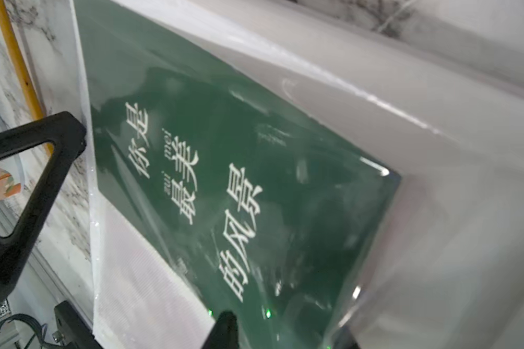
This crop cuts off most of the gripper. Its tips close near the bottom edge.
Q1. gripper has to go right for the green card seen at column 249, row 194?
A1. no

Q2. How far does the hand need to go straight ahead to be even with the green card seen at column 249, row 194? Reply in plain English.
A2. The fingertips would draw level with the green card seen at column 249, row 194 after a forward move of 2.9 centimeters.

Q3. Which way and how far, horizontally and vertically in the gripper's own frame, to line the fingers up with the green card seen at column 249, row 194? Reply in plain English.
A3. The alignment correction needed for the green card seen at column 249, row 194 in the tool frame is 1.1 centimeters to the left and 2.3 centimeters up.

